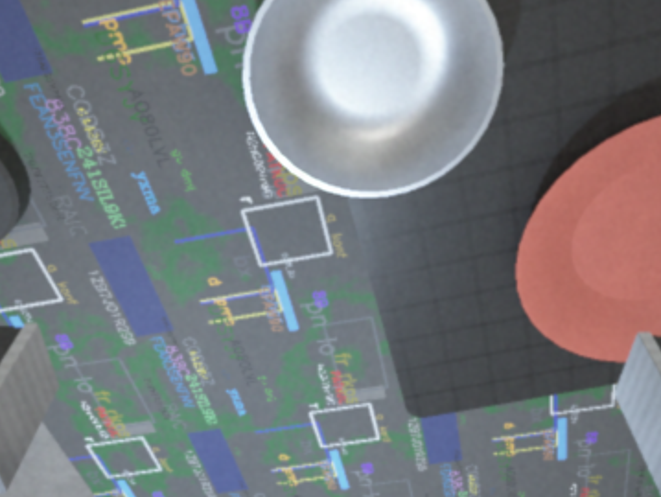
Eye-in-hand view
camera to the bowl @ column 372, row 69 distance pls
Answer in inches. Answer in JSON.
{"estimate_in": 14}
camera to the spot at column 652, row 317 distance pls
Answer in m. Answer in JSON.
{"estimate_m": 0.46}
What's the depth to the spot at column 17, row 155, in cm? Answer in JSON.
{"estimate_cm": 40}
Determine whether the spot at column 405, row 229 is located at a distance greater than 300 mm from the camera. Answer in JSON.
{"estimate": true}
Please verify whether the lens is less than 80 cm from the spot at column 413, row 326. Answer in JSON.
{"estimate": true}
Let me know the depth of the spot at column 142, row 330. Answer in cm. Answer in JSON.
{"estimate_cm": 48}
